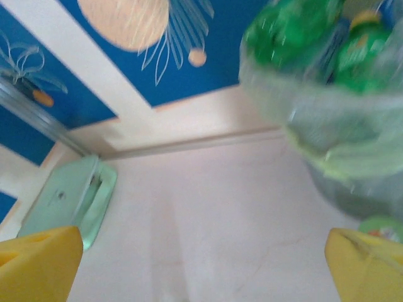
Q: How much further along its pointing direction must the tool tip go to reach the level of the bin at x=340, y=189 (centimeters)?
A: 18.4
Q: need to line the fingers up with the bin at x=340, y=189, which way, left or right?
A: right
